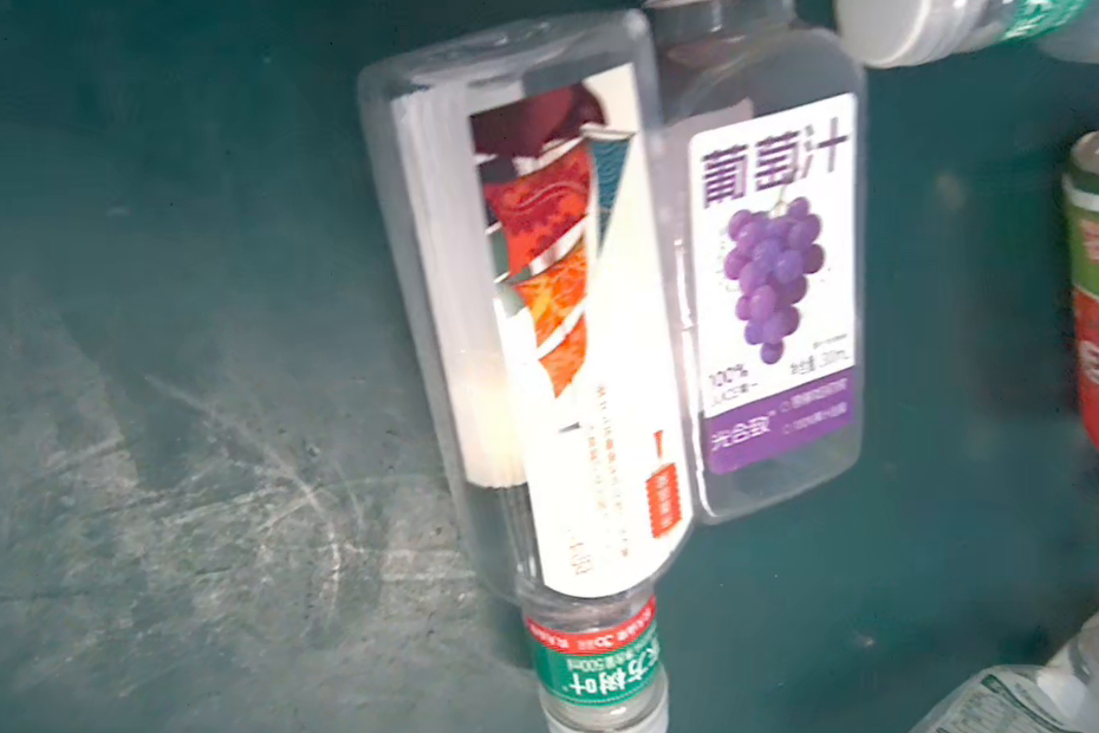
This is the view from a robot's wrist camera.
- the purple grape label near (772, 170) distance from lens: 21.2cm
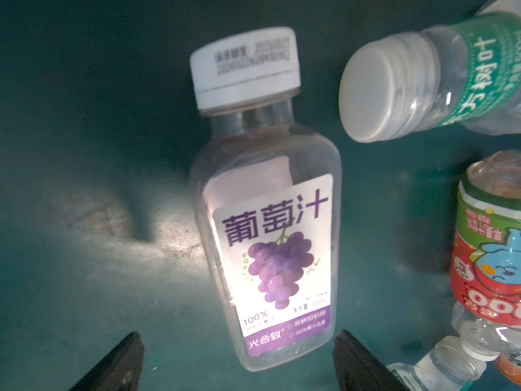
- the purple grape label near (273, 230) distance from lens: 9.3cm
